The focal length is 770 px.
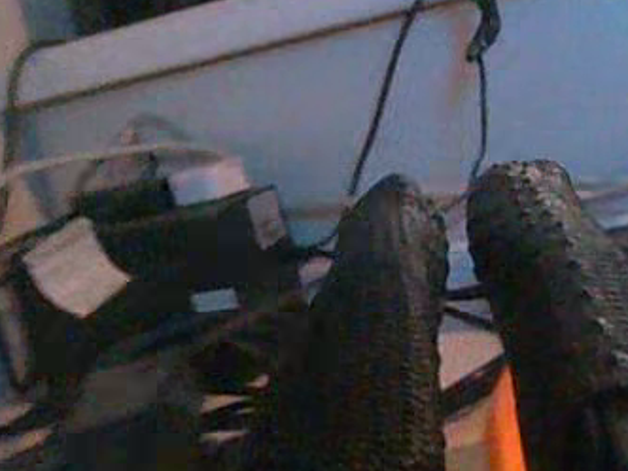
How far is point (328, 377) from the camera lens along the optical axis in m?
0.068

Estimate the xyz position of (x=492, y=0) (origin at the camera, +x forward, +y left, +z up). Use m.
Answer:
(0.408, -0.099, 0.130)

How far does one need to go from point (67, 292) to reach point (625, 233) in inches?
12.77

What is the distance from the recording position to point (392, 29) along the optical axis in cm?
48.6

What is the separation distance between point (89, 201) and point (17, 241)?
0.176ft

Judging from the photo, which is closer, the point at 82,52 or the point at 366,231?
the point at 366,231

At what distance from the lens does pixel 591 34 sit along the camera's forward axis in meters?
0.439

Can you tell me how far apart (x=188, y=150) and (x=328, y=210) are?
112 mm

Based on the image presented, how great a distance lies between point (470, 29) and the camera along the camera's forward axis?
1.534 feet

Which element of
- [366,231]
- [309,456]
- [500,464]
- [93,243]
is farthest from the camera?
[93,243]

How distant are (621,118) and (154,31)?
1.063ft

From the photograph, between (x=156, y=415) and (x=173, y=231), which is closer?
(x=156, y=415)

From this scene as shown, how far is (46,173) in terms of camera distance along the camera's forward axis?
0.590m

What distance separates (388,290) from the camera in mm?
76

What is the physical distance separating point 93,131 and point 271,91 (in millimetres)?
153

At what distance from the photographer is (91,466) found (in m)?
0.273

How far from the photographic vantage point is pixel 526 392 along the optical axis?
72 mm

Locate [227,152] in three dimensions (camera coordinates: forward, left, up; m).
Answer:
(0.562, 0.061, 0.061)

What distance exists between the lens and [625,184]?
0.456m

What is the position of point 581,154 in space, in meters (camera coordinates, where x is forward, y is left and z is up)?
(0.461, -0.168, 0.050)

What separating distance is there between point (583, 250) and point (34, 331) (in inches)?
18.76

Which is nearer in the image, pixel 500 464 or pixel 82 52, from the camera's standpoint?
pixel 500 464

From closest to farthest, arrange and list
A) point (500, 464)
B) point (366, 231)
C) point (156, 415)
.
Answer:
point (366, 231) < point (500, 464) < point (156, 415)
